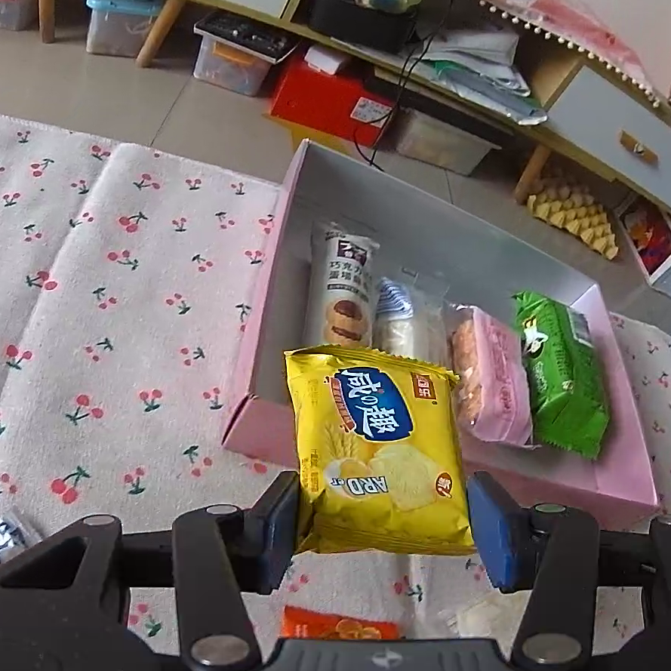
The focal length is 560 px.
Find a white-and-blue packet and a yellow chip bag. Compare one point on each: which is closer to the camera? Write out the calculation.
White-and-blue packet: pixel (403, 320), depth ≈ 30.6 cm
Yellow chip bag: pixel (377, 450), depth ≈ 14.1 cm
Compare the depths: 14.1 < 30.6
Closer to the camera: yellow chip bag
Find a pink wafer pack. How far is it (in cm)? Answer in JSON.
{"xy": [490, 381], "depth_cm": 30.5}
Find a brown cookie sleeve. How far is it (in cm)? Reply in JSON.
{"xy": [342, 293], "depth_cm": 28.3}
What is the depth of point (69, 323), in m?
0.233
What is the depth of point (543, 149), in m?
1.123
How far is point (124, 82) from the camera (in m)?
0.869
